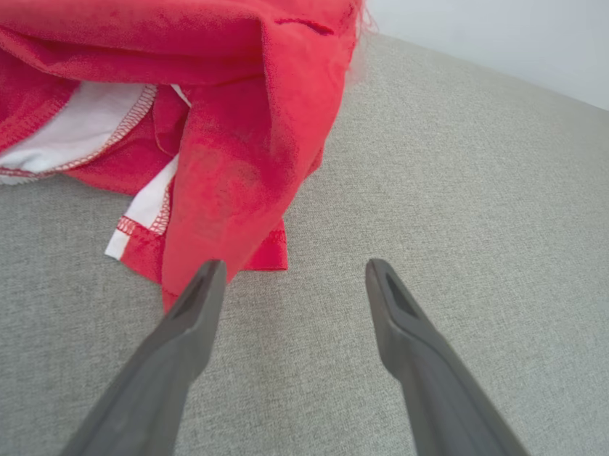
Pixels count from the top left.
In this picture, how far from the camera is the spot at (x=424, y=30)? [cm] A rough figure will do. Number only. 50
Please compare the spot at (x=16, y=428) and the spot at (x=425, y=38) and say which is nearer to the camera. spot at (x=16, y=428)
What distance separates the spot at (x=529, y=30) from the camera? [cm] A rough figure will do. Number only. 51
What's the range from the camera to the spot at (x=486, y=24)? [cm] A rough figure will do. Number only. 50
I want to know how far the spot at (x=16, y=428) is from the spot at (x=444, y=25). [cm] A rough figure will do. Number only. 59
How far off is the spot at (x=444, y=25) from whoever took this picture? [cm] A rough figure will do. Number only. 49
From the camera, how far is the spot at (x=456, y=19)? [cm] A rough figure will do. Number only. 49
